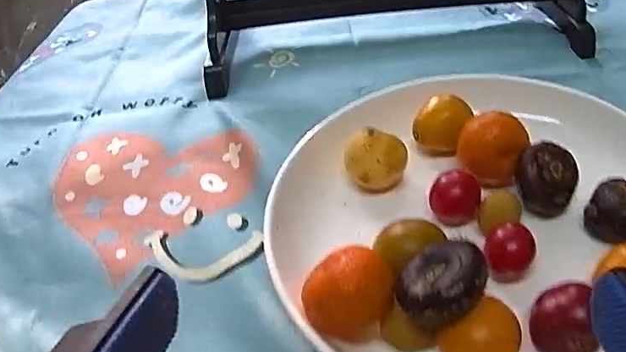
[request] A rope from the camera is just long enough to reach the wrinkled dark-brown fruit at (441, 283). Would it reach the yellow fruit at (375, 156) too?
A: no
B: yes
[reply] A
[request] To tow the wrinkled dark-brown fruit at (441, 283) further from the centre of the photo, which side of it should the rope be tied to, left or right?
A: right
B: left
[reply] A
[request] Which side of the wrinkled dark-brown fruit at (441, 283) would you tap to send it away from the middle of the picture, right or left?
A: left
B: right
[reply] A
[request] Suppose the gripper picks items starting from the bottom of the frame and working up. Which of the red tomato at (455, 195) or the wrinkled dark-brown fruit at (441, 283) does it pick second?
A: the red tomato
B: the wrinkled dark-brown fruit
[reply] A
[request] In a coordinate system for this image where y increases upward, would the wrinkled dark-brown fruit at (441, 283) get a higher y value than the red tomato at (455, 195)?
A: yes
B: no
[reply] B
